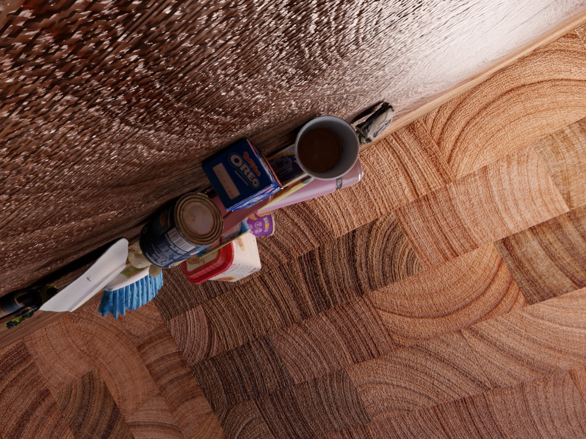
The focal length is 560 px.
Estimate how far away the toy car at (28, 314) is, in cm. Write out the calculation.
Edges: (7, 328), (54, 285)
Physical size across the view ≈ 10.1 cm
Apparent size = √((54 − 7)² + (328 − 285)²) = 64 px
Depth = focal length × physical size ÷ apparent size = 560 × 10.1 ÷ 64 = 88.4 cm
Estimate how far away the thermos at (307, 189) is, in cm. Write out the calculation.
Edges: (259, 214), (362, 169)
Physical size across the view ≈ 19.9 cm
Apparent size = √((362 − 259)² + (214 − 169)²) = 112 px
Depth = focal length × physical size ÷ apparent size = 560 × 19.9 ÷ 112 = 99.5 cm
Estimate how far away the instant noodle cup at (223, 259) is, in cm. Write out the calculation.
Edges: (187, 279), (258, 247)
Physical size across the view ≈ 14.4 cm
Apparent size = √((258 − 187)² + (279 − 247)²) = 78 px
Depth = focal length × physical size ÷ apparent size = 560 × 14.4 ÷ 78 = 103.4 cm
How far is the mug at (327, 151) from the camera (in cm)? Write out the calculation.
Edges: (294, 147), (360, 147)
Physical size across the view ≈ 8.7 cm
Apparent size = 360 − 294 = 66 px
Depth = focal length × physical size ÷ apparent size = 560 × 8.7 ÷ 66 = 73.8 cm
